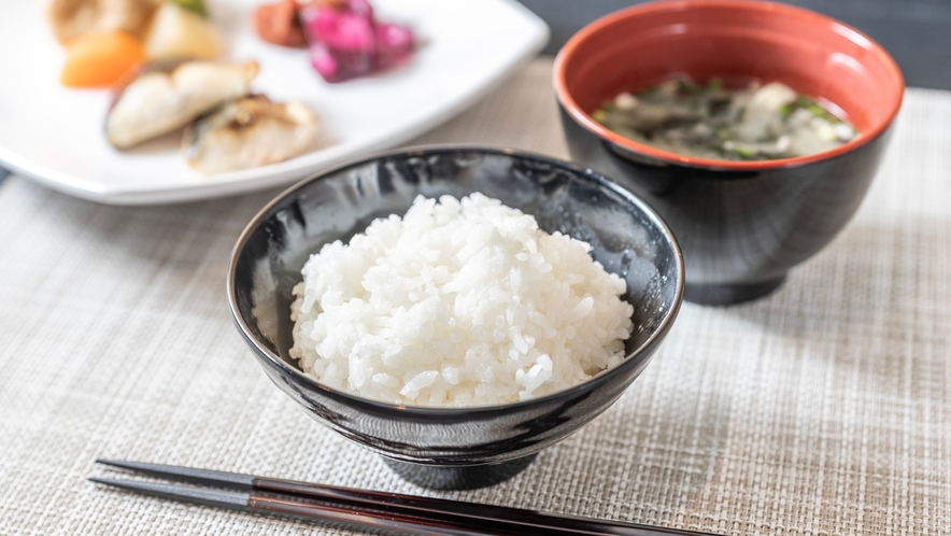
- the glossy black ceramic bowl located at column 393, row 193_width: 12.2 centimetres.
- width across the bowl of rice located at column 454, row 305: 11.6 centimetres.
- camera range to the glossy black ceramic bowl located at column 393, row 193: 37.3 centimetres.
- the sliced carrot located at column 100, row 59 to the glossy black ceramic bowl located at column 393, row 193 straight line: 19.5 centimetres.
